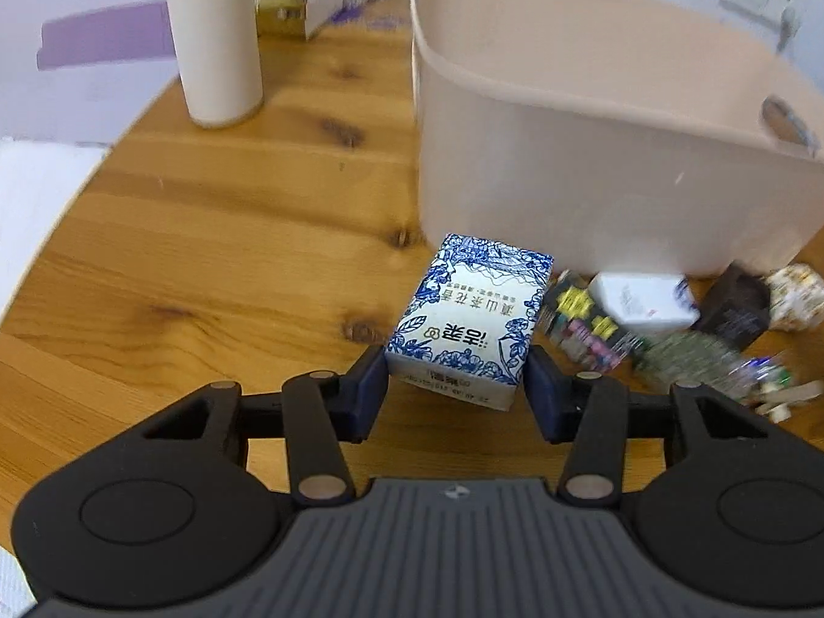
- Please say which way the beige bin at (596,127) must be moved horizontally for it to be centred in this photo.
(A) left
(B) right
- A
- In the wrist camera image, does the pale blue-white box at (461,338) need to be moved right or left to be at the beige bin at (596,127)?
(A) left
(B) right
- B
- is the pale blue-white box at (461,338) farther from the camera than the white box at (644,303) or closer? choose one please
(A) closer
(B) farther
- A
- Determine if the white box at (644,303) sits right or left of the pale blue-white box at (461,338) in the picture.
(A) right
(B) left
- A
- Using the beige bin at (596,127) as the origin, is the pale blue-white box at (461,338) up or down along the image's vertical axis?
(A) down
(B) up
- A
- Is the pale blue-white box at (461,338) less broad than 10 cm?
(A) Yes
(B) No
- A
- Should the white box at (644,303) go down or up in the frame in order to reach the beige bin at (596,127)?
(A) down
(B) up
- B
